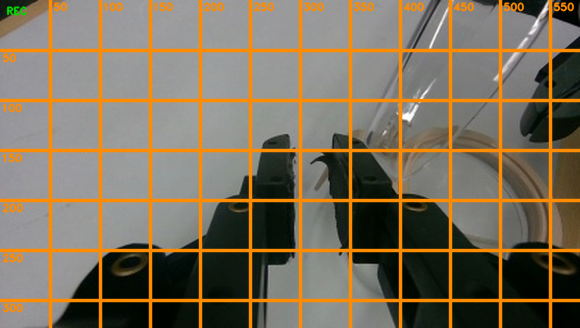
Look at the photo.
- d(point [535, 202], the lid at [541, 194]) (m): 0.006
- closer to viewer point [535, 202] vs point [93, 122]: point [535, 202]
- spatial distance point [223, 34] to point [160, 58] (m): 0.068
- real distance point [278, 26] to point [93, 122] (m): 0.203
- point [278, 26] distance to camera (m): 0.320
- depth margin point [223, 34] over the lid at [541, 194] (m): 0.173
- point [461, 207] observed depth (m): 0.236
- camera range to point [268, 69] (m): 0.289
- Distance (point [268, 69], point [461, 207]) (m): 0.210
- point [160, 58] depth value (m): 0.285
